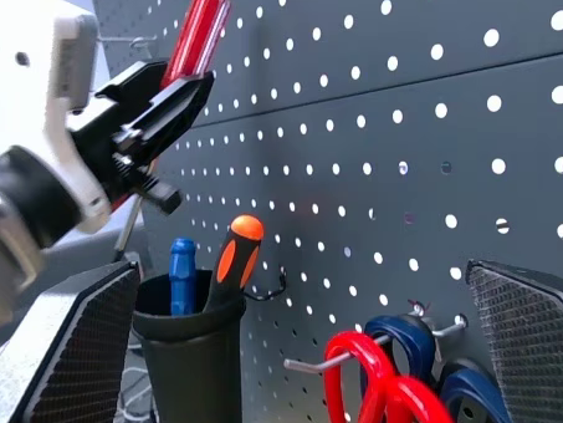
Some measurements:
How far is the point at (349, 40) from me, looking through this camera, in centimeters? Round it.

24

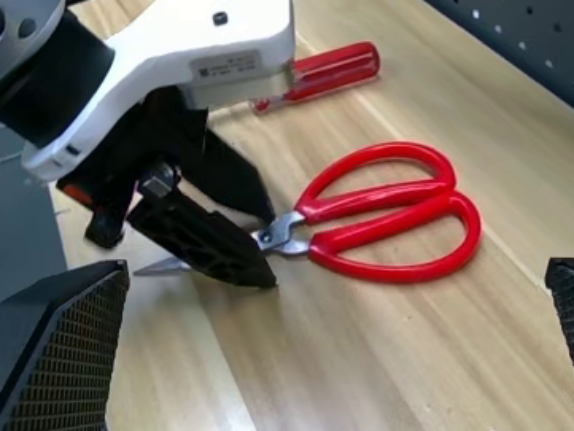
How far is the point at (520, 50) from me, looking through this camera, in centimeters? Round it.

39

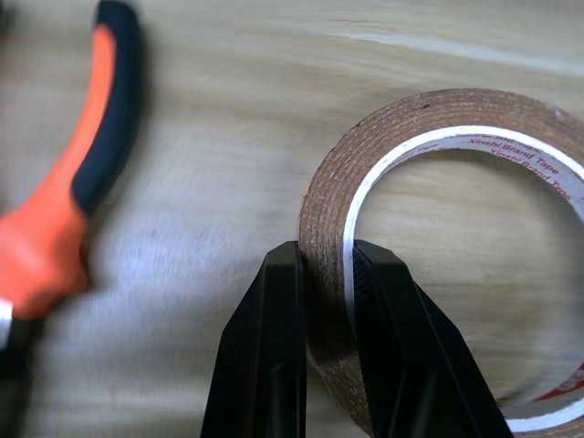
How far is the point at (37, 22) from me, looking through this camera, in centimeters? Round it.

11

